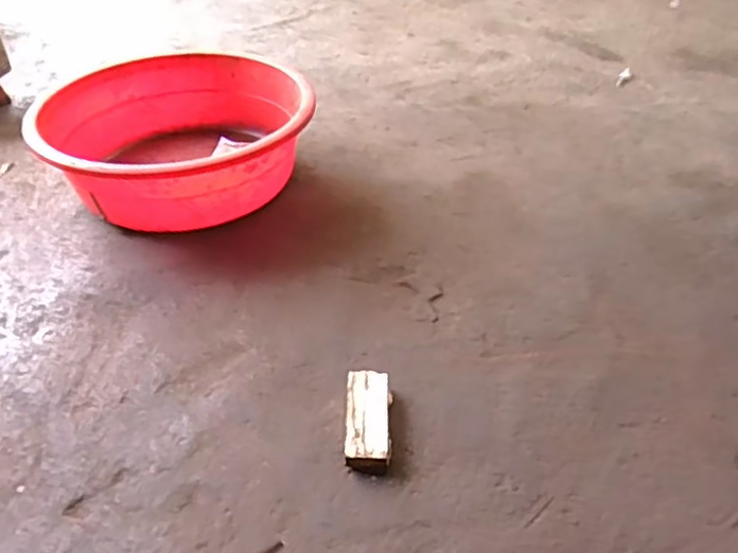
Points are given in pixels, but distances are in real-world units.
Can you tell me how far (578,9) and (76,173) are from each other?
5.865 ft

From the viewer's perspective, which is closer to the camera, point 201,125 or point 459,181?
point 459,181

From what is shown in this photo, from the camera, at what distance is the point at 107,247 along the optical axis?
4.289ft

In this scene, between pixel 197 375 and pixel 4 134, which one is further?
pixel 4 134

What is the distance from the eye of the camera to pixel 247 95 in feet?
5.198

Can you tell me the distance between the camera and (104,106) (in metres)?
1.514

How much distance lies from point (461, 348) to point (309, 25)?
154.5cm

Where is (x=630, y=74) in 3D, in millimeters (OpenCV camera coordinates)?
(717, -554, 1815)

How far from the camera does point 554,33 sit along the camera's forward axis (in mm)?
2080

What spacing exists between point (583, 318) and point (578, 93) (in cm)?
87.1

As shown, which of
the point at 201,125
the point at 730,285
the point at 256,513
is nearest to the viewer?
the point at 256,513

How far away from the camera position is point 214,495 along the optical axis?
2.884 feet

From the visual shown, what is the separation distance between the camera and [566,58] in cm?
192.6

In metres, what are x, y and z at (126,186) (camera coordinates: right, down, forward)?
(-0.442, -0.163, 1.206)

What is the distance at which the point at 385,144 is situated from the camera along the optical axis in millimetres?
1597

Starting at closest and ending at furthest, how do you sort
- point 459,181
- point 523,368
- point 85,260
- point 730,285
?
point 523,368 → point 730,285 → point 85,260 → point 459,181

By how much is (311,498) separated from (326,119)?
3.514 feet

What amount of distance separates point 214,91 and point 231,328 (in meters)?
0.739

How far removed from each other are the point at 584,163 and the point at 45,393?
1.170 m

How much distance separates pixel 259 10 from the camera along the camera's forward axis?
237.3cm

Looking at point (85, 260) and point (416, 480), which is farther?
point (85, 260)

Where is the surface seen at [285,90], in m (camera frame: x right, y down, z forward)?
(-0.192, -0.429, 1.523)

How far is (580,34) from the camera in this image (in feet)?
6.805
